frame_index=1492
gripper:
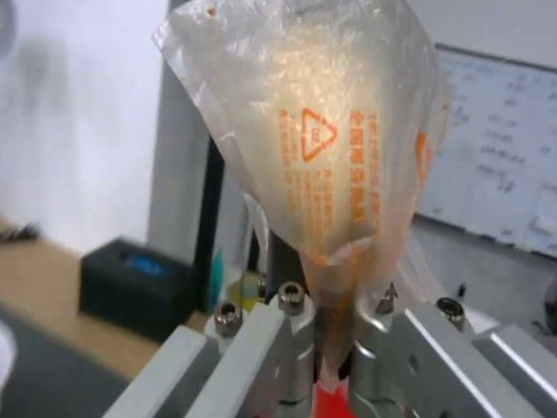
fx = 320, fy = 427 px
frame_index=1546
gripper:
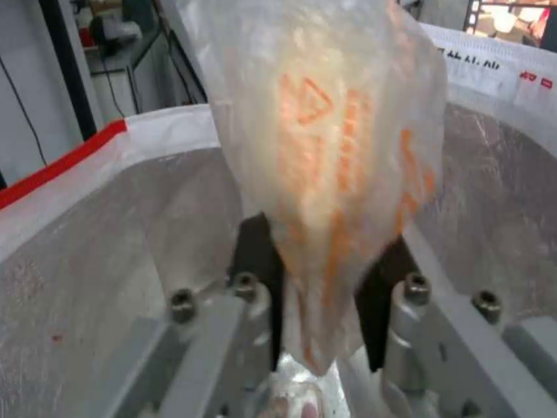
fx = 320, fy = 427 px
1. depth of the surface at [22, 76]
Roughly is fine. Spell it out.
ninety-six centimetres
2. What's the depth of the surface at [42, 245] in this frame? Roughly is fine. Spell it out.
nineteen centimetres
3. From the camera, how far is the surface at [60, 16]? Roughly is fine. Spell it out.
one hundred four centimetres
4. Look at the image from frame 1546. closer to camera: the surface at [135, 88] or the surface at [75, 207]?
the surface at [75, 207]
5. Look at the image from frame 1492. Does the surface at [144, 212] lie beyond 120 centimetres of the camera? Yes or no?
no
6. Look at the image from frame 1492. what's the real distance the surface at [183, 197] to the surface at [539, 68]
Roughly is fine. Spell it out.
two hundred forty-eight centimetres
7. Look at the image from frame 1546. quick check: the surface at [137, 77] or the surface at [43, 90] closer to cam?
the surface at [43, 90]
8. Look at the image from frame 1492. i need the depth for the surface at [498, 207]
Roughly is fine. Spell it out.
two hundred twenty-eight centimetres
